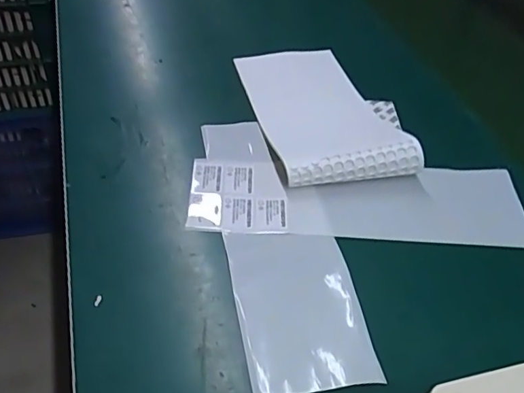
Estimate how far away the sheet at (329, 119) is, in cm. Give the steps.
Edges: (235, 59), (423, 167)
Physical size ≈ 23.4 cm
Size in the image = √((423 − 235)² + (167 − 59)²) = 217 px
Focal length ≈ 510 px
Depth = focal length × physical size ÷ size in the image = 510 × 23.4 ÷ 217 = 55.0 cm
